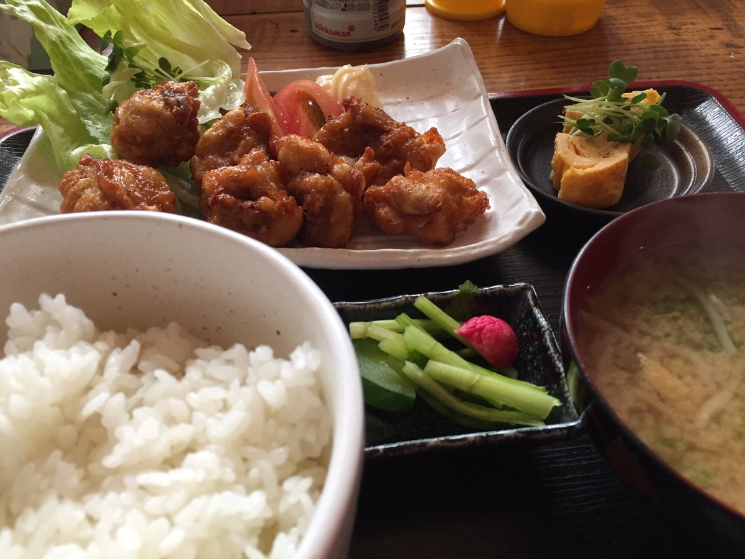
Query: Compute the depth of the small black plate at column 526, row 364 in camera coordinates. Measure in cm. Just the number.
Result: 31.5
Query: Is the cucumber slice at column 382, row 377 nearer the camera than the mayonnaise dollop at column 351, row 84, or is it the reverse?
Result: cucumber slice
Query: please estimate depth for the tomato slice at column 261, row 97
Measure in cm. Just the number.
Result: 44.4
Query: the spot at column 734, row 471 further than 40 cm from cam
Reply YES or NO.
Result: NO
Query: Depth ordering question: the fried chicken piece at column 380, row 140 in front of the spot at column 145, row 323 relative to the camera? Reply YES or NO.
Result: NO
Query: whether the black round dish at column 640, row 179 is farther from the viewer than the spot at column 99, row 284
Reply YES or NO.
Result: YES
